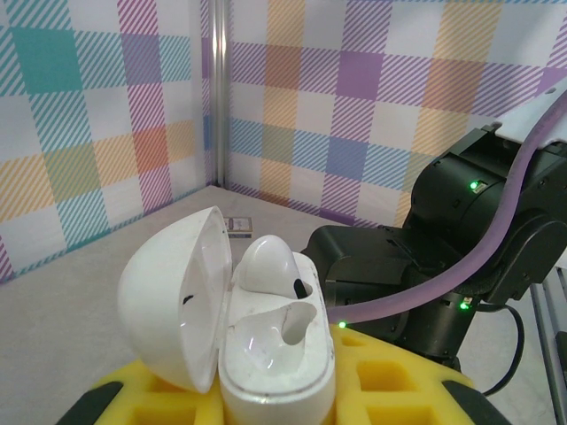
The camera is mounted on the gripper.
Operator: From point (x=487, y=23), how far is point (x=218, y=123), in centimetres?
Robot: 59.4 centimetres.
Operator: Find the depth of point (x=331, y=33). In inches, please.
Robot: 27.6 inches.
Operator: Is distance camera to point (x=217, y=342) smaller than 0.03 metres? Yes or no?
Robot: No.
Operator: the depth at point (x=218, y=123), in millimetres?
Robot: 880 millimetres.
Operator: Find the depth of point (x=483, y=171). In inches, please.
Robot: 8.0 inches.
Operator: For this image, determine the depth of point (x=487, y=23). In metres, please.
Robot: 0.577 metres.
